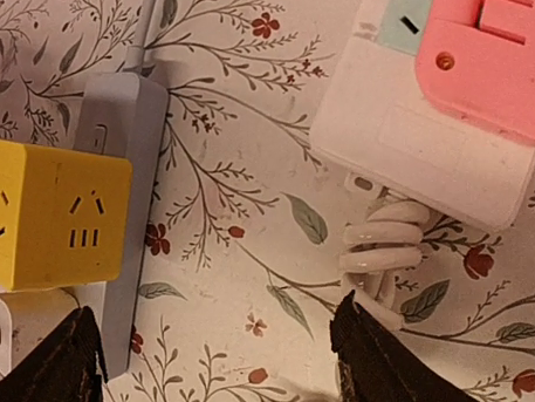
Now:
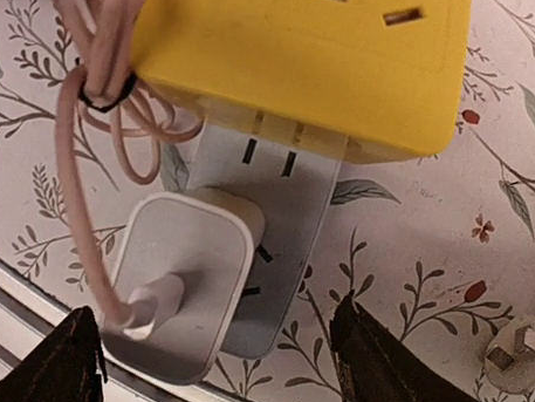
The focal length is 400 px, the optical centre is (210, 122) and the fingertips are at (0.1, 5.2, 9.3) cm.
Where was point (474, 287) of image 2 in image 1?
[256, 372]
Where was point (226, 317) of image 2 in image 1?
[9, 352]
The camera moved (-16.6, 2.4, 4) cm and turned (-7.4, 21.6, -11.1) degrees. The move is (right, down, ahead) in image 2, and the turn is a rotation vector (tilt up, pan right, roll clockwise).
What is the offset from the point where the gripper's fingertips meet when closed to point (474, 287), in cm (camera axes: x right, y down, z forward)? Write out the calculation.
Match in image 1: (256, 372)
Lens distortion: too large to triangulate
Depth ≈ 12.6 cm
Right of the camera ≈ 10.6 cm
Down from the camera ≈ 6.6 cm
From the fingertips = (right, down, depth) - fingertips = (10.6, 6.6, 12.6) - (0.1, 5.2, 9.3) = (10.5, 1.4, 3.3) cm
If I closed now, would that point be between the fingertips? no
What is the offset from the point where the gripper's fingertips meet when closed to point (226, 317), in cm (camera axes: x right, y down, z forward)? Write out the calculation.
Match in image 1: (9, 352)
Lens distortion: too large to triangulate
Depth ≈ 7.5 cm
Right of the camera ≈ 0.3 cm
Down from the camera ≈ 3.9 cm
From the fingertips = (right, down, depth) - fingertips = (0.3, 3.9, 7.5) - (0.1, 5.2, 9.3) = (0.2, -1.3, -1.8) cm
If I closed now, would that point be between the fingertips? no
